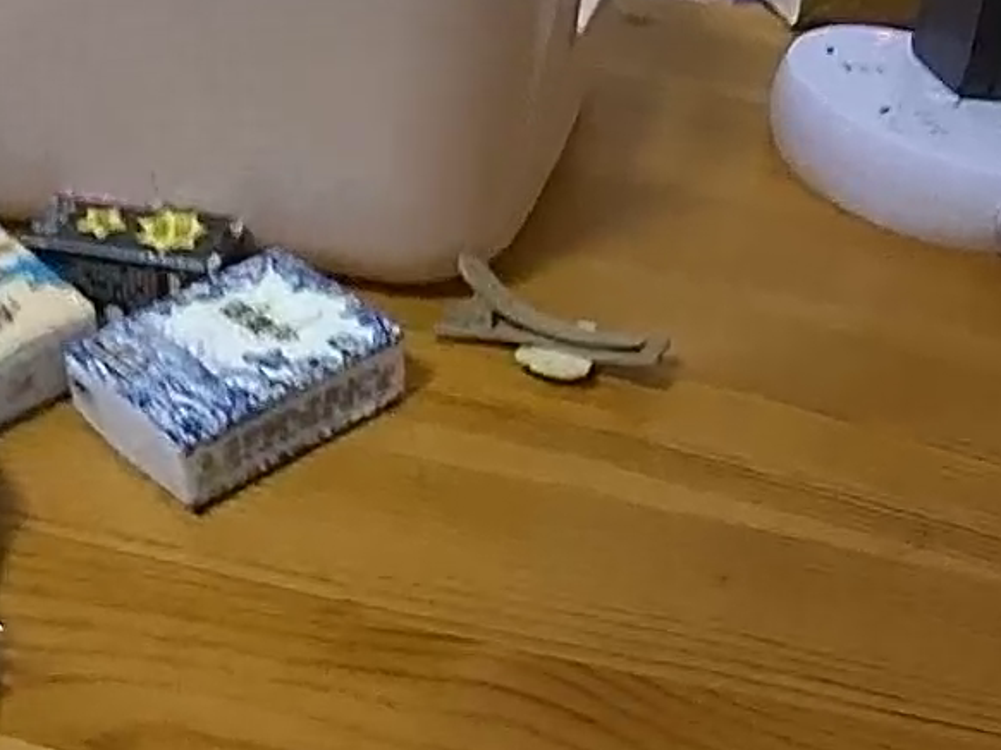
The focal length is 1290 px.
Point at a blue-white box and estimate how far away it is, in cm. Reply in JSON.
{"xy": [238, 374], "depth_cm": 27.3}
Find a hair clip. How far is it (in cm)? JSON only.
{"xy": [554, 341], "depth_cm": 31.3}
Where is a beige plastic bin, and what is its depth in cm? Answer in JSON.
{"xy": [136, 11], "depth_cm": 28.1}
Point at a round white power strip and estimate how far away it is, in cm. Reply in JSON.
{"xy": [927, 131], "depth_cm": 36.4}
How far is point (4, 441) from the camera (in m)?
0.288
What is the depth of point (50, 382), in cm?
29.2
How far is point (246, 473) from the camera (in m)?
0.278
